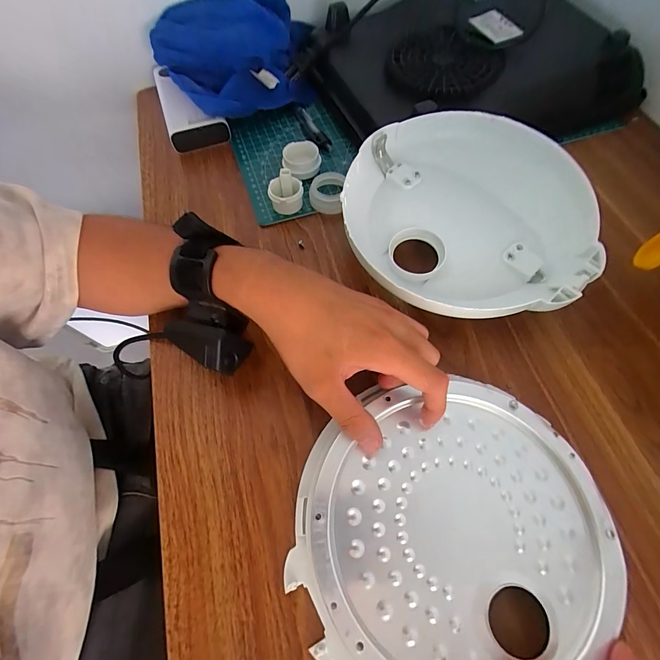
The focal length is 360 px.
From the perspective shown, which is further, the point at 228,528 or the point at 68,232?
the point at 68,232

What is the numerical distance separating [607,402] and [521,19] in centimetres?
45.2

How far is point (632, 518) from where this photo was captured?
9.66 inches

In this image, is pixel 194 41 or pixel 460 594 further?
pixel 194 41

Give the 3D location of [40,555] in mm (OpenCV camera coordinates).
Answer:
(-213, 166, 266)

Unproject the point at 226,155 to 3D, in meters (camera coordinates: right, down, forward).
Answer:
(-0.122, -0.206, 0.427)

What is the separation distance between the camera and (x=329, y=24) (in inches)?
16.76

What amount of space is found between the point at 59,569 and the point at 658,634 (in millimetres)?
410

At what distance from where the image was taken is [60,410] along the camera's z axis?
0.308 meters

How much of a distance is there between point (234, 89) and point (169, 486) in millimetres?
430

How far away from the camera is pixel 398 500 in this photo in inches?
9.29

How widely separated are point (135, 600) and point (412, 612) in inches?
10.87

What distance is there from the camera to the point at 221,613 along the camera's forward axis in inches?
8.81

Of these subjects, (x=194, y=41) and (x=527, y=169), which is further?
(x=194, y=41)

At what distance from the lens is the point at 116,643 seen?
0.321 m

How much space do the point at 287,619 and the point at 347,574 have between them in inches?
1.86

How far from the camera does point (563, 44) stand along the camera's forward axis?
39.0 cm

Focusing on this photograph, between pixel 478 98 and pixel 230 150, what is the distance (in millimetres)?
280

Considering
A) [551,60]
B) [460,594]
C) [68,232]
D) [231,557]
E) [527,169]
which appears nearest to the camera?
[460,594]

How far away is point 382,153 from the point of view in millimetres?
344

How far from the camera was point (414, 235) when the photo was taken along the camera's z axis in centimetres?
31.6

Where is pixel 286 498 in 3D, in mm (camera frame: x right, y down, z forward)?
(-31, 118, 254)

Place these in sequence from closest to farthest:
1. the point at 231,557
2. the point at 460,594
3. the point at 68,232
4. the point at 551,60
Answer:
the point at 460,594, the point at 231,557, the point at 68,232, the point at 551,60
